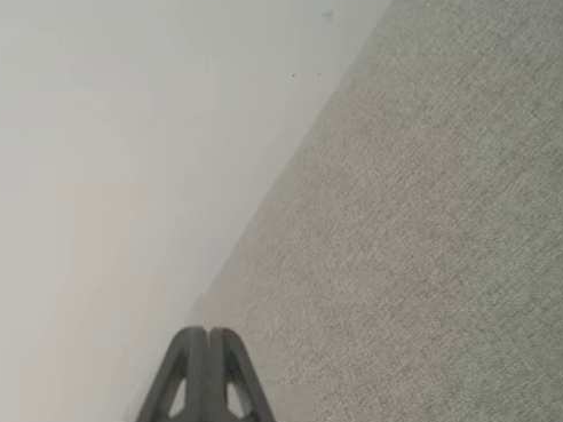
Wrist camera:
- Of point (174, 17) and point (336, 194), which has the smaller depth?
- Point (336, 194)
- Of point (439, 342) and point (417, 124), which has the smaller depth?
- Point (439, 342)
- Of point (514, 316) and point (438, 87), which has the smaller depth?
- Point (514, 316)
- Depth estimate for point (267, 309), please. [inches]
- 12.7 inches
- How far do you reckon point (174, 17) is from point (417, 124) (inches)?
- 13.0 inches
